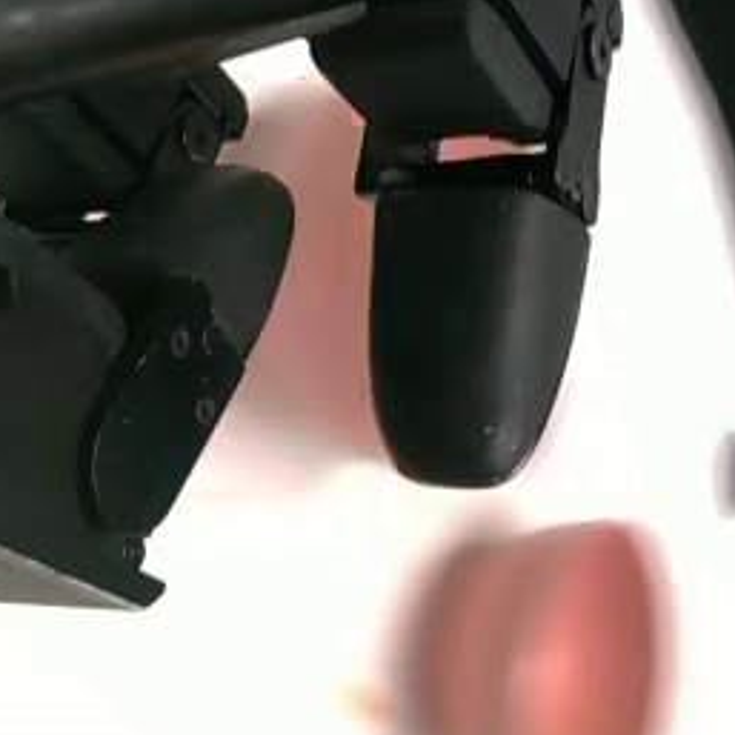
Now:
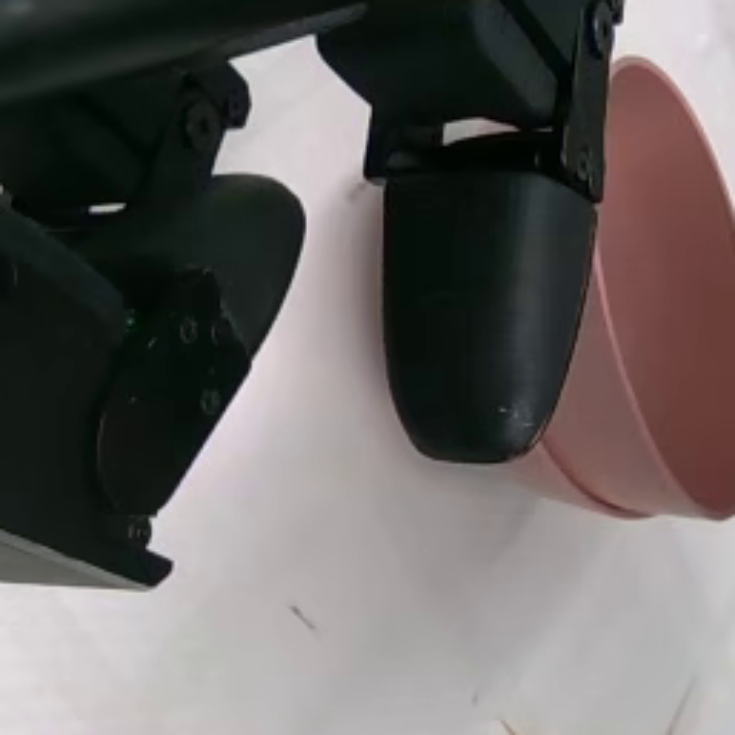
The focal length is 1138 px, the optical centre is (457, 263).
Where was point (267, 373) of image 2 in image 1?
hidden
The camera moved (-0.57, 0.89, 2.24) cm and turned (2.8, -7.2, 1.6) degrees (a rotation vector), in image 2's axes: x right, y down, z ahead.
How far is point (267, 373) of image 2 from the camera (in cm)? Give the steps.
In image 1: hidden, so can't triangulate
Depth by eye ≈ 27.4 cm
